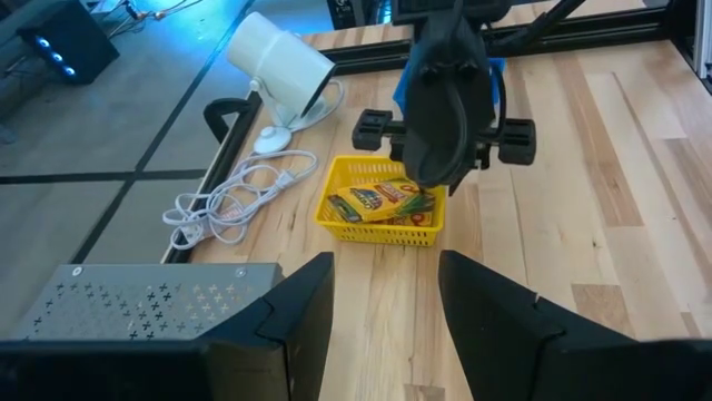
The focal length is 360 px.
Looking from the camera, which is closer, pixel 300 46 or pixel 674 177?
pixel 674 177

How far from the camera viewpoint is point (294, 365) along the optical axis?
0.202ft

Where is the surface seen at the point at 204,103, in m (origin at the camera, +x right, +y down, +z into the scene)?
(-1.070, -0.699, 2.490)

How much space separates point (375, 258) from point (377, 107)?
304 millimetres

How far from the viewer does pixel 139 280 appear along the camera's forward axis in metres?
0.310

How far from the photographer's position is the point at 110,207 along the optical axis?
6.553ft

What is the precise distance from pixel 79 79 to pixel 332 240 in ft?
11.990

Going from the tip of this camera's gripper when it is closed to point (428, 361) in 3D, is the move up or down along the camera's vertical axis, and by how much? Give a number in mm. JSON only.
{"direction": "down", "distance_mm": 141}

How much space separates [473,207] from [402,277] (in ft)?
0.440

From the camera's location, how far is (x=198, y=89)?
2.622m

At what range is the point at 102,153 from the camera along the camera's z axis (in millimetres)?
2363

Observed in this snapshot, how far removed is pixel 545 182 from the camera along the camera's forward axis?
469 millimetres

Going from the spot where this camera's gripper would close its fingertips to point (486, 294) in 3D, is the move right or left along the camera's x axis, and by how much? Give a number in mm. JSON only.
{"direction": "right", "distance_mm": 17}

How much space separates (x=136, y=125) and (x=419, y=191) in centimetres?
268.1

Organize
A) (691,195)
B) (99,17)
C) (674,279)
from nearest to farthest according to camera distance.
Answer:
1. (674,279)
2. (691,195)
3. (99,17)

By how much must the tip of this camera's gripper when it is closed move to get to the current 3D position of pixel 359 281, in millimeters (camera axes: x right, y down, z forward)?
(-8, 75, 329)

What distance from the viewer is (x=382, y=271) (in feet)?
1.446

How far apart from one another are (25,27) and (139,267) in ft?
11.848

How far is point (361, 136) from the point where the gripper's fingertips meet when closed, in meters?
0.279

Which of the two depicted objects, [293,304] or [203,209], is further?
[203,209]

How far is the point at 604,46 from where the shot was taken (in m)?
0.610

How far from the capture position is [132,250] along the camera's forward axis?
5.783 feet

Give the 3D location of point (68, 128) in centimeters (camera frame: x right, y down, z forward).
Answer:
(-216.9, -56.2, 266.5)

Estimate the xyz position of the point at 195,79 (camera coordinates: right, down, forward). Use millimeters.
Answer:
(-1243, -946, 2729)

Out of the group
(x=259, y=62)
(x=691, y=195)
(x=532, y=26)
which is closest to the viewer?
(x=691, y=195)

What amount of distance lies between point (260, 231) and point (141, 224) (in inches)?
65.41

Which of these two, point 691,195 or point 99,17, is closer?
point 691,195
